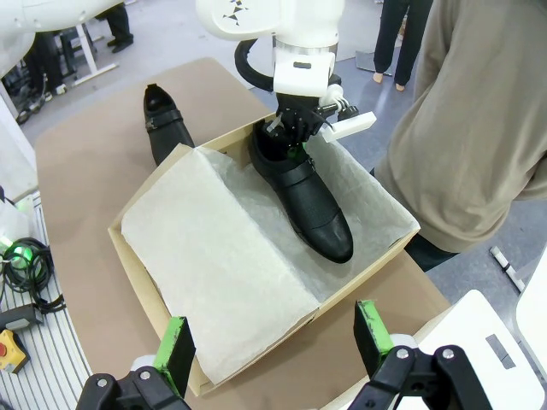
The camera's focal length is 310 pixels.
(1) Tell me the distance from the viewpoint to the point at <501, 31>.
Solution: The depth is 10.0 inches.
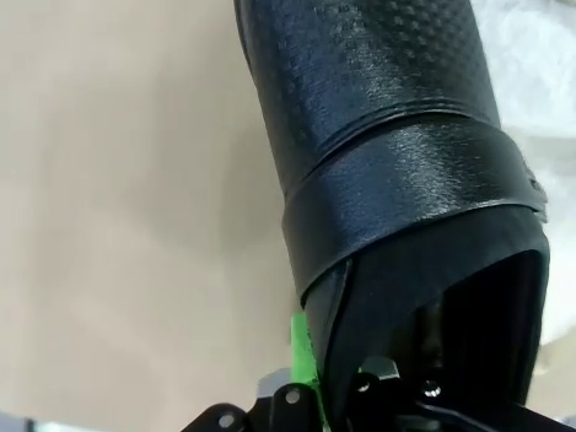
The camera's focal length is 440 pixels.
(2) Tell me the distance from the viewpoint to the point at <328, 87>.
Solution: The depth is 4.0 inches.
